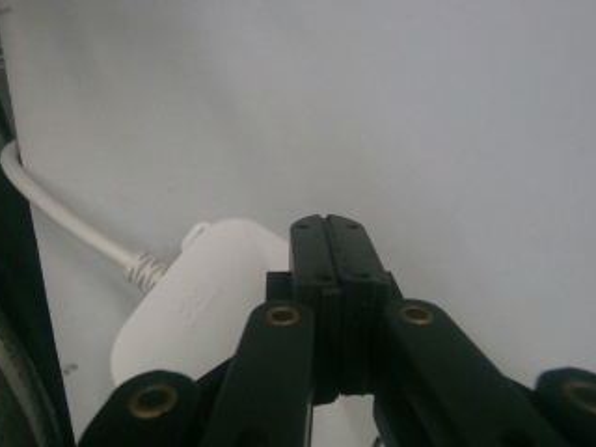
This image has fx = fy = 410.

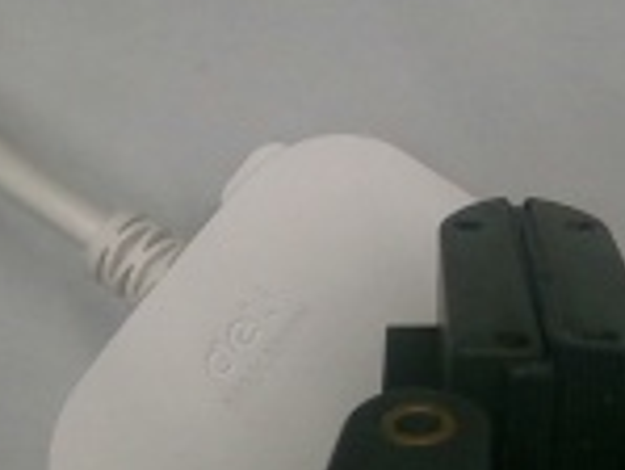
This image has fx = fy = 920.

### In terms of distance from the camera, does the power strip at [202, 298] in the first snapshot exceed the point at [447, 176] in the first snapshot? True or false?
False

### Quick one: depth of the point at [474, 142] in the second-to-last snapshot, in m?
It's 0.21 metres away.

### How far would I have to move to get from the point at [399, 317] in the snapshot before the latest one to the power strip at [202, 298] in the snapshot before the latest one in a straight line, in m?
0.08 metres

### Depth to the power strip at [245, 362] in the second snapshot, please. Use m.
It's roughly 0.13 metres from the lens.

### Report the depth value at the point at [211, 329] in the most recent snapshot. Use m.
0.13 metres.

